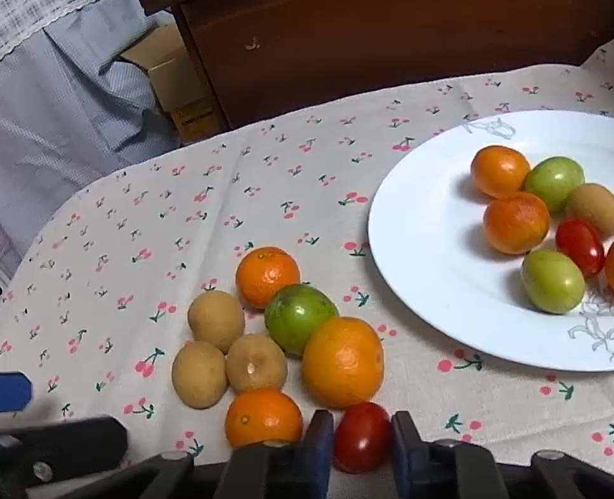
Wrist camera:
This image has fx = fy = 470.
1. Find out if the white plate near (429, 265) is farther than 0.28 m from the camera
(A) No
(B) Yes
(A)
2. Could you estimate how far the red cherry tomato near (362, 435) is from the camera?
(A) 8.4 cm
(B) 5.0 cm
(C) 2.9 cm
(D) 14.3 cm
(D)
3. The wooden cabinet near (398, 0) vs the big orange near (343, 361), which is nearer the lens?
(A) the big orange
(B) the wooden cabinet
(A)
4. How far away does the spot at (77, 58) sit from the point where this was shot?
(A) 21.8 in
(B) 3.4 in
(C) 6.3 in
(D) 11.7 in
(A)
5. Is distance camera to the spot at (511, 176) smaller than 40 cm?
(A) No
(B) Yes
(B)
